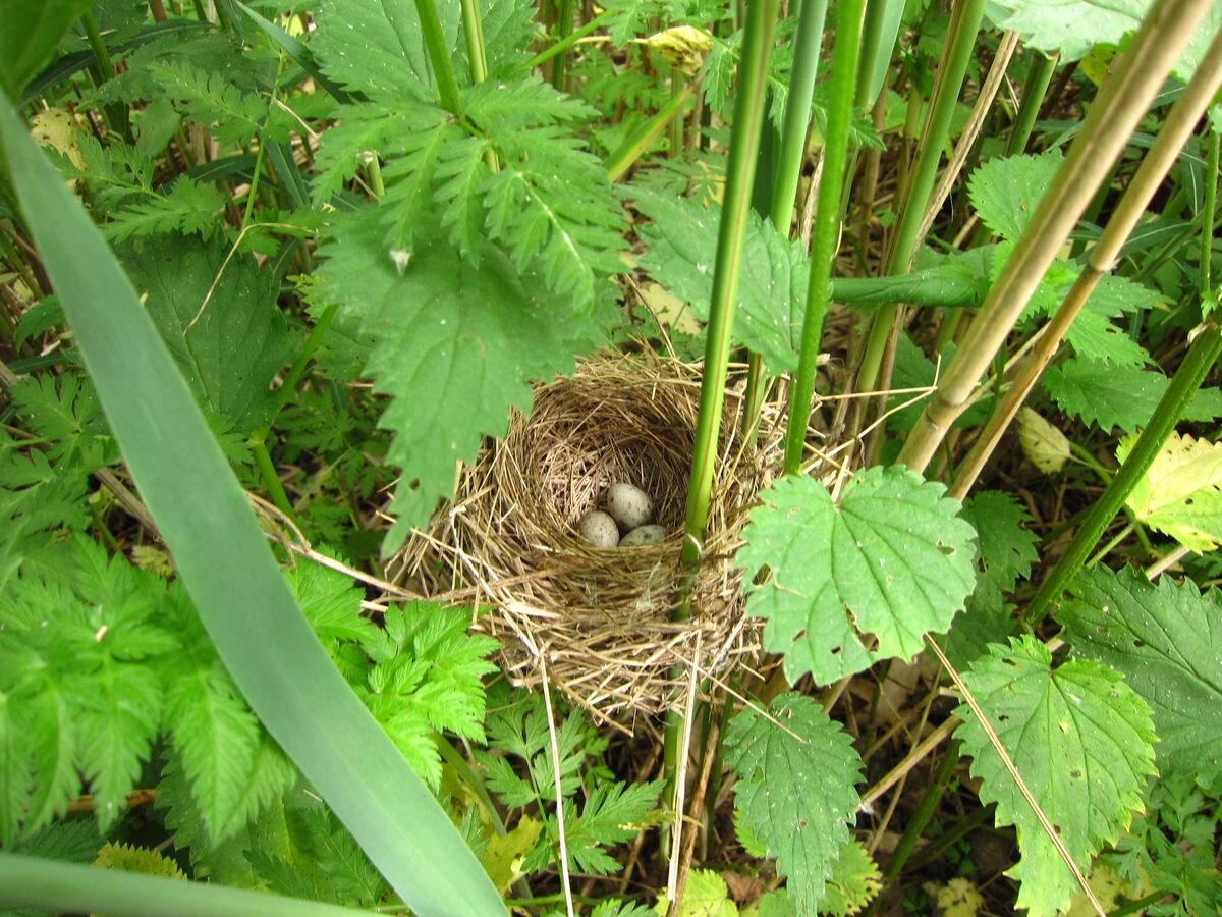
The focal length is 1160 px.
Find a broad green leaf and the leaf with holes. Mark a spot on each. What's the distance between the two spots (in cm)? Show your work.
Broad green leaf: at (447, 348), depth ≈ 34.2 cm
Leaf with holes: at (854, 569), depth ≈ 37.2 cm
Gap in the image plane ≈ 14.3 cm
Depth gap = 37.2 − 34.2 = 3.0 cm
Total distance = √(gap in the image plane² + depth gap²) = √(14.3² + 3.0²) = 14.6 cm
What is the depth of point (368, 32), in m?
0.394
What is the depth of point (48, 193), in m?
0.295
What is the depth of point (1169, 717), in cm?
46.9
